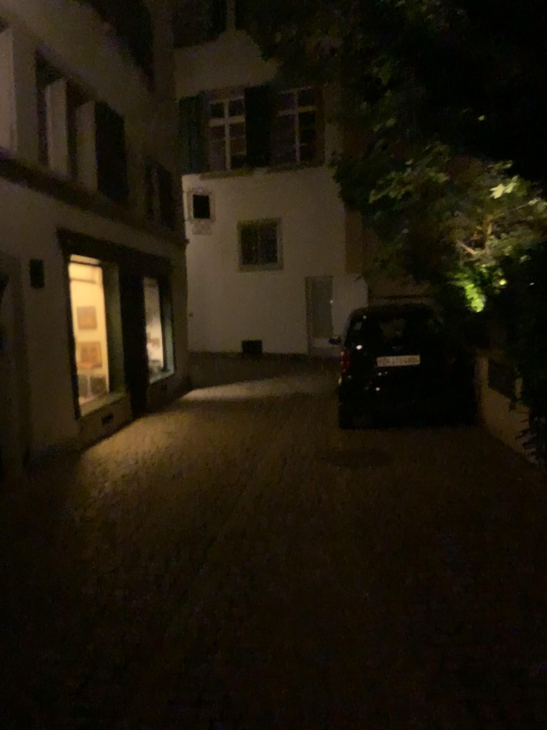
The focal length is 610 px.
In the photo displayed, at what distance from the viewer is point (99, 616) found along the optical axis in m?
3.13

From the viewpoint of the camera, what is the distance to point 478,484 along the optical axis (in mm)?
4938

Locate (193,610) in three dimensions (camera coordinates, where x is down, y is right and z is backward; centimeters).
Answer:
(132, -41, -319)

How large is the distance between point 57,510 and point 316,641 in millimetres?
2599

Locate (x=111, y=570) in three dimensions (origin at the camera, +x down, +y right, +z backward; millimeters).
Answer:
(1274, -963, -3666)

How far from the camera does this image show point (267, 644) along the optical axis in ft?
9.26

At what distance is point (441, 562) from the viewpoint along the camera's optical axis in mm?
3578

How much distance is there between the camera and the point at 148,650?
2.83 meters

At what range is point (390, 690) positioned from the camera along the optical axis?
8.01 feet

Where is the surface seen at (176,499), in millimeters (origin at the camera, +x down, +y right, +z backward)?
(1141, -769, -4934)

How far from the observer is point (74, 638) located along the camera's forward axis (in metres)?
2.90

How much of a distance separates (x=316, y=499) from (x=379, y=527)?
77 cm

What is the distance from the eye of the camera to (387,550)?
378 cm

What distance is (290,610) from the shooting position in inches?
123
